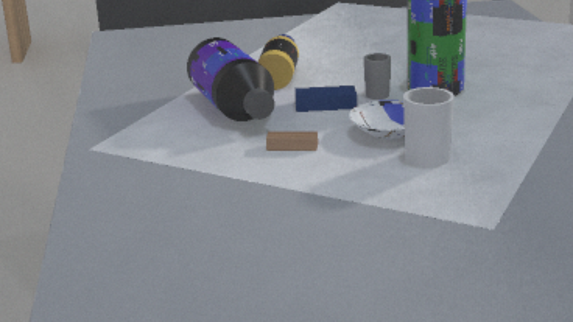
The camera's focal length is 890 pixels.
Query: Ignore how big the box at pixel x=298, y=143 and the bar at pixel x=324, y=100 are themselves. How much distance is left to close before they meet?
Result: 8.7 cm
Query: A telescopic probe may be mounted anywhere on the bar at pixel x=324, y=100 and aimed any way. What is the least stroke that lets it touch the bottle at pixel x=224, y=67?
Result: 2.6 cm
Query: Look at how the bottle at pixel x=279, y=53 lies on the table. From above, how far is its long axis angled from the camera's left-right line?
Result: 83°
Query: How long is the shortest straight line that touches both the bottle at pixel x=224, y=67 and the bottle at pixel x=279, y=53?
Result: 1.1 cm
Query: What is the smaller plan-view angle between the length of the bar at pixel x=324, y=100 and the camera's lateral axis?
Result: 2°
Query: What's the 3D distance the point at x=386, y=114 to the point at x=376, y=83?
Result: 6.8 cm
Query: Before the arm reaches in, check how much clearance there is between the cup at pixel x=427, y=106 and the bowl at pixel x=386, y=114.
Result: 0.8 cm
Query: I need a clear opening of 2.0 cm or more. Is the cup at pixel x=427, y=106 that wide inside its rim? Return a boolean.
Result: True
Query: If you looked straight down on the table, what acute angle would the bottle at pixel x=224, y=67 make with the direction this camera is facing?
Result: 22°
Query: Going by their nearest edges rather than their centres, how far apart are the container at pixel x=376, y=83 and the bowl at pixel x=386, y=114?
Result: 5.4 cm
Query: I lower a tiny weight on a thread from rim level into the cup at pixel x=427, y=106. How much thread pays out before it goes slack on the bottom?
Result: 6.2 cm
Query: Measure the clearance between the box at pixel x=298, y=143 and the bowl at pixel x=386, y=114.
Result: 3.7 cm
